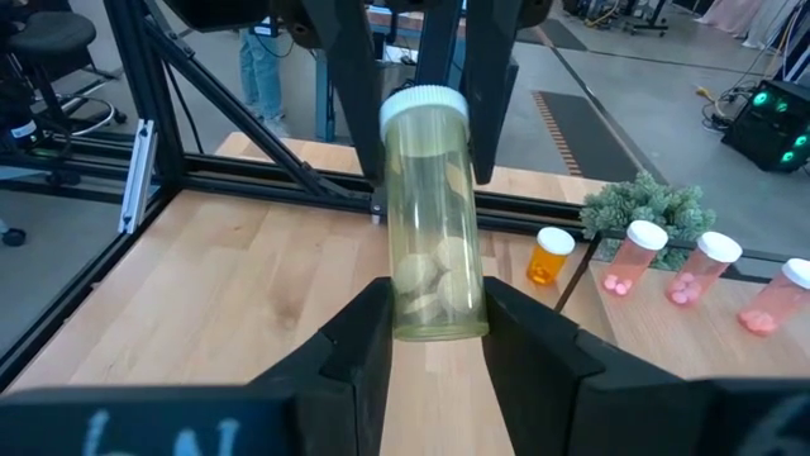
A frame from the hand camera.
Q: If arms enter from the left and right edges of the photo and the nearer arm always does the grasp, should the right arm take the pink bottle at (x=782, y=297)?
(A) yes
(B) no
A: (A)
Q: Would pulling the pale yellow bottle at (x=439, y=309) toward the pink bottle at (x=782, y=297) mean dragging it to the left in the image?
(A) yes
(B) no
A: (B)
